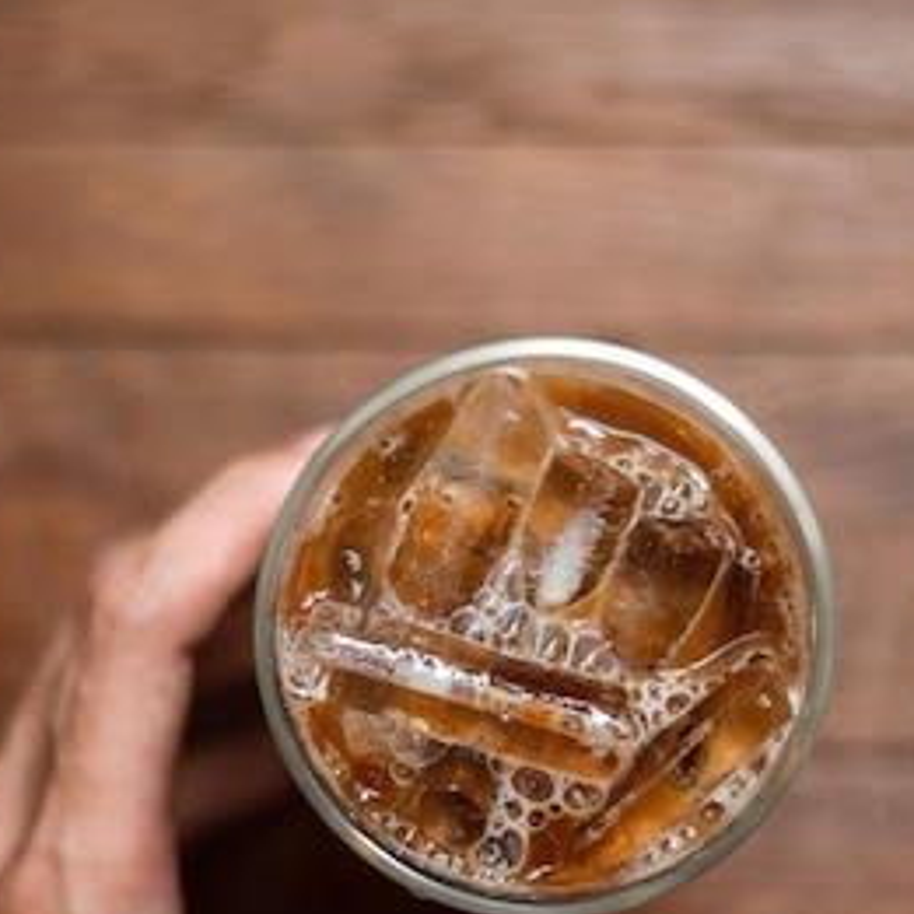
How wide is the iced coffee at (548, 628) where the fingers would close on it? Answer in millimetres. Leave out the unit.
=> 79
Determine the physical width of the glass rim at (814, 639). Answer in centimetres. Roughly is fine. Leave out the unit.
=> 8
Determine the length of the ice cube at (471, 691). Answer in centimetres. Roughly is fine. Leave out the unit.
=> 5
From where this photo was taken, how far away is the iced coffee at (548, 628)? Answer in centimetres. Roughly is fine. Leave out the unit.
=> 46
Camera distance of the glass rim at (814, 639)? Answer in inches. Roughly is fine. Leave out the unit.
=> 18
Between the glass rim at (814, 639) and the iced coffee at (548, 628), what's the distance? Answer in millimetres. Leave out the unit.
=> 37
